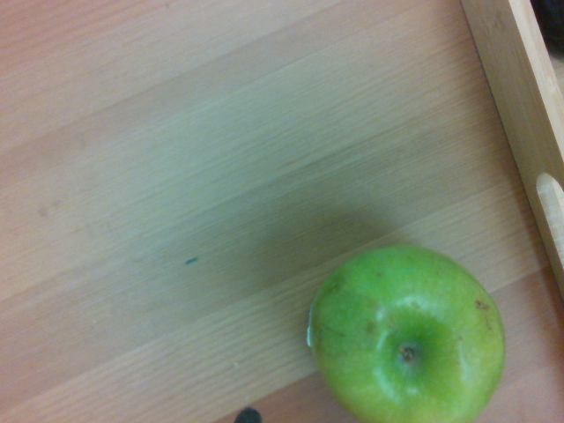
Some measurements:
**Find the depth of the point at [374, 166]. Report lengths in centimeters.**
22.9 centimeters

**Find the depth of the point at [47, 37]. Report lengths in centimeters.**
22.0 centimeters

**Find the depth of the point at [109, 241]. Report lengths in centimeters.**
22.3 centimeters

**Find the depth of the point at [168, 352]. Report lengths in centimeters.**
22.5 centimeters

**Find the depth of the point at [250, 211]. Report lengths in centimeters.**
22.6 centimeters

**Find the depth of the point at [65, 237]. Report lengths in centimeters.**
22.2 centimeters

